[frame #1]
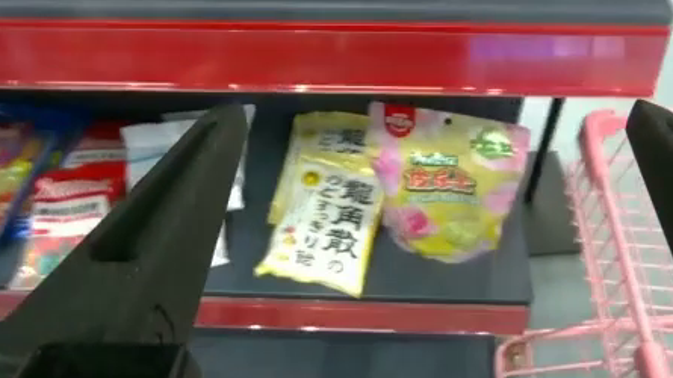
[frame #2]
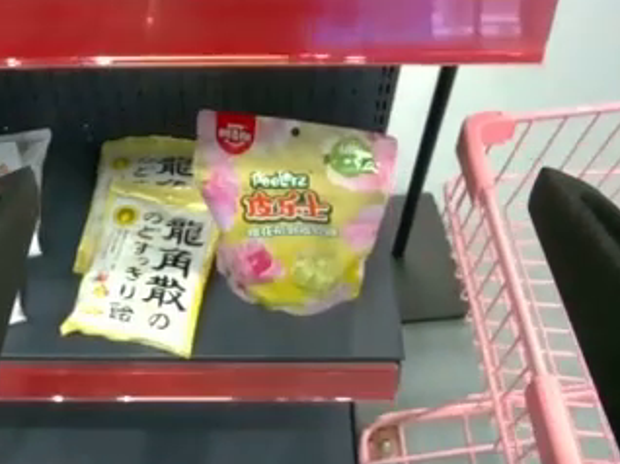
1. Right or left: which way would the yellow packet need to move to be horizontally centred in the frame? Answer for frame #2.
Right.
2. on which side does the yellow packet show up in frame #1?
Right.
